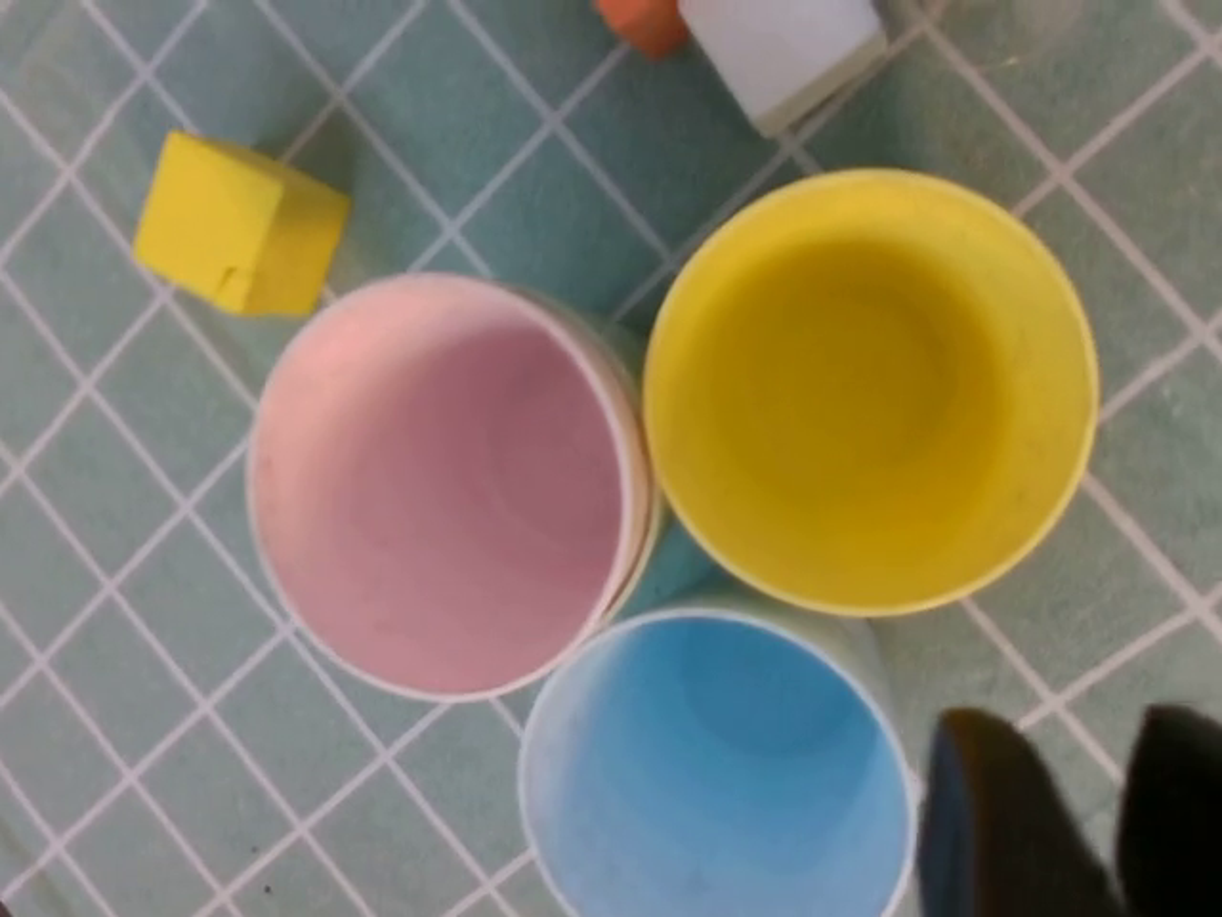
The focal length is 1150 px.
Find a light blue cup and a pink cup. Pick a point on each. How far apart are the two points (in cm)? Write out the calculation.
Light blue cup: pixel (718, 776), depth ≈ 28.4 cm
Pink cup: pixel (442, 478), depth ≈ 27.2 cm
Gap across the image ≈ 9.9 cm
Depth gap = 28.4 − 27.2 = 1.2 cm
Total distance = √(gap across the image² + depth gap²) = √(9.9² + 1.2²) = 10.0 cm
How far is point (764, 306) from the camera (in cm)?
27.7
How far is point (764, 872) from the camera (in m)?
0.254
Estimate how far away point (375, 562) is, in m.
0.241
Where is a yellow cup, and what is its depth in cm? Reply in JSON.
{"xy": [869, 381], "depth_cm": 28.0}
